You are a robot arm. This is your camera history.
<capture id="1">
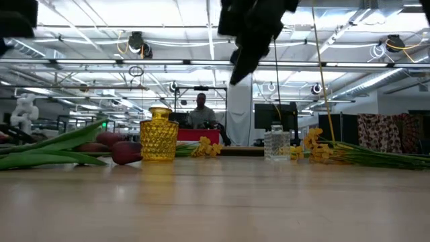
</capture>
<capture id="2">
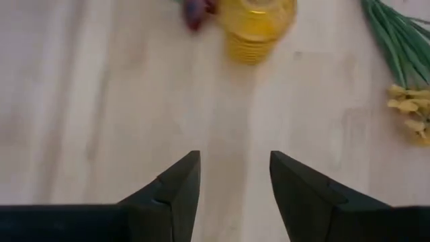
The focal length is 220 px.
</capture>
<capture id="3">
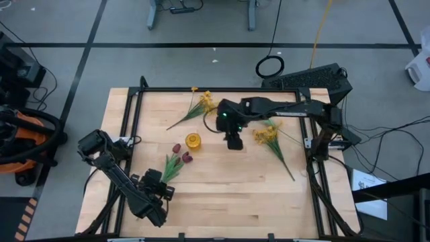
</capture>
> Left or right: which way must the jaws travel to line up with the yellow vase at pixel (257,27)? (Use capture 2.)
Hmm, right.
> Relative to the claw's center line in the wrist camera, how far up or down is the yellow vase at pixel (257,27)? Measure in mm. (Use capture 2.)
Should be 67 mm up.
